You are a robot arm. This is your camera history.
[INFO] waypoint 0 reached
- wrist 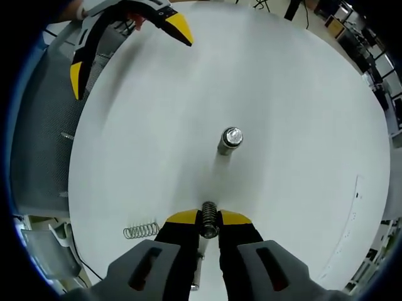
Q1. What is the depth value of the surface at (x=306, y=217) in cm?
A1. 13.1

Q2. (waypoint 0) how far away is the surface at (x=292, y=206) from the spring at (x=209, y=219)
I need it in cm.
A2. 11.5

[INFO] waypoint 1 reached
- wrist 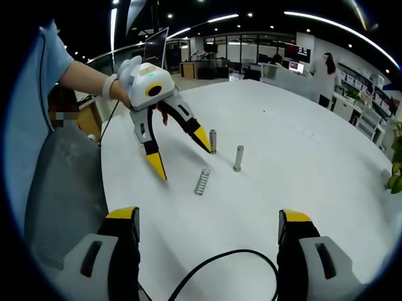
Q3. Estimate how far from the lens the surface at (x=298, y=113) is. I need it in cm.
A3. 49.3

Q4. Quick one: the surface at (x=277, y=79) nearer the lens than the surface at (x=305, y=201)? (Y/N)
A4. N.

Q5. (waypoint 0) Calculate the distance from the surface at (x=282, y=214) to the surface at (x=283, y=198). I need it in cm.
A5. 2.2

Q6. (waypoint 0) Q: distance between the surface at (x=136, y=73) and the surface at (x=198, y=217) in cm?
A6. 21.4

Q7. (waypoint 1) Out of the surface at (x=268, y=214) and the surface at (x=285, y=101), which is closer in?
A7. surface at (x=268, y=214)

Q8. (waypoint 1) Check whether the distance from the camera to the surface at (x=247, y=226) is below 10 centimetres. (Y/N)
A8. N.

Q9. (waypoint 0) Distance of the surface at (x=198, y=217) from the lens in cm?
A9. 9.4

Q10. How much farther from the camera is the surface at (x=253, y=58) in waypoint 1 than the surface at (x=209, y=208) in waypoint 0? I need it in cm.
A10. 427.4

